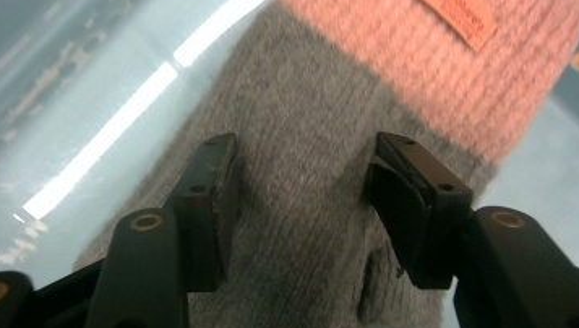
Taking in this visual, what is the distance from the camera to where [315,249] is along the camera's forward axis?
9.5 cm

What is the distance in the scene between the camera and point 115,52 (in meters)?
0.127

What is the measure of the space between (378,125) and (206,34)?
0.244ft

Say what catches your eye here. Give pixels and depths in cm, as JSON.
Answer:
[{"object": "grey-and-pink knit glove", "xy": [321, 137], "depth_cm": 9.7}]

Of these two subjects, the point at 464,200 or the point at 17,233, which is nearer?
the point at 464,200

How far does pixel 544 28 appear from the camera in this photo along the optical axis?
0.108 m

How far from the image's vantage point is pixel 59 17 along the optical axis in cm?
12.3

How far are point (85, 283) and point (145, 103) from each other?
7.8 centimetres

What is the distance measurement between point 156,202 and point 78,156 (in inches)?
1.58

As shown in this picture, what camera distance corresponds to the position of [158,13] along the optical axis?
129 mm

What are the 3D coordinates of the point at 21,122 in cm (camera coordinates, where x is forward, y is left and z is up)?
(12.2, 9.5, 1.5)

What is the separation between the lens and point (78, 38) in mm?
125

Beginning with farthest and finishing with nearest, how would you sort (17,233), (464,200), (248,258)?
(17,233) > (248,258) > (464,200)

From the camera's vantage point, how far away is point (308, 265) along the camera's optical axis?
0.311 feet

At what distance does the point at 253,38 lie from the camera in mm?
104

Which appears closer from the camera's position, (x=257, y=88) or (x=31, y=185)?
(x=257, y=88)

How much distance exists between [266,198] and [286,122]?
2.2 cm

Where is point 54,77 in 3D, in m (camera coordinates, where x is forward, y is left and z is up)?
(0.124, 0.084, 0.031)
